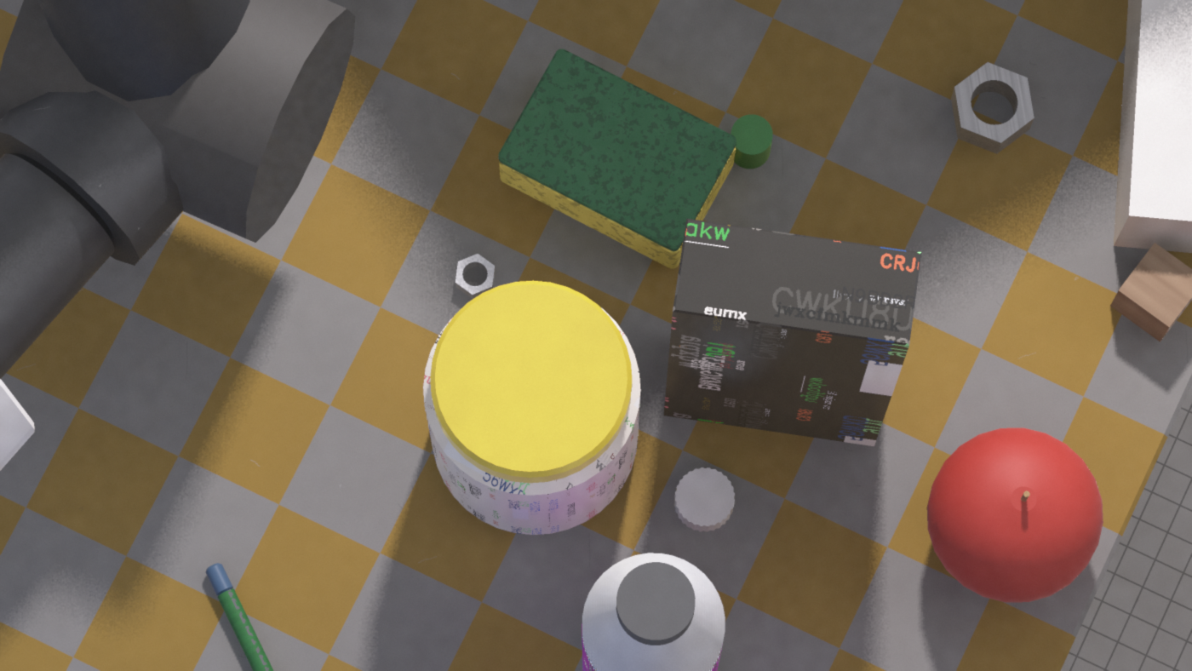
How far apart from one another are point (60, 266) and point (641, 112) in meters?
0.273

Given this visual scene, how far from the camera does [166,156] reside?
4.842 ft

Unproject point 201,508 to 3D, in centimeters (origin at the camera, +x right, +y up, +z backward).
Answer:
(-16.9, -7.4, -159.4)

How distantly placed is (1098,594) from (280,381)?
2.468 feet

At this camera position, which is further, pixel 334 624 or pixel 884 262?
pixel 334 624

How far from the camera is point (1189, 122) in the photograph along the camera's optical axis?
1585mm

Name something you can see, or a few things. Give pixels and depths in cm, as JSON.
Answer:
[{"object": "nut", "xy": [474, 263], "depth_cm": 161.4}, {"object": "sponge", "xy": [616, 157], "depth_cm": 159.4}]

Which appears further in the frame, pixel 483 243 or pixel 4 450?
pixel 483 243

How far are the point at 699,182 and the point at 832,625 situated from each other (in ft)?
0.645

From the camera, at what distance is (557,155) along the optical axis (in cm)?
159.4

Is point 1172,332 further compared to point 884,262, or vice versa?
point 1172,332

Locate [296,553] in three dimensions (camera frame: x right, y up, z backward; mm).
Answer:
(-128, -93, -1589)

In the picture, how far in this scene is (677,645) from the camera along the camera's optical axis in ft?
4.697

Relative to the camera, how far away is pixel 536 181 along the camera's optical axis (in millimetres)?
1599

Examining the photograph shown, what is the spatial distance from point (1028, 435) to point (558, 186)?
226mm

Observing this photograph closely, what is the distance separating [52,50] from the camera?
1.471 meters

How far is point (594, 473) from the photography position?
1505 millimetres

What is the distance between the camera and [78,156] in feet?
4.798
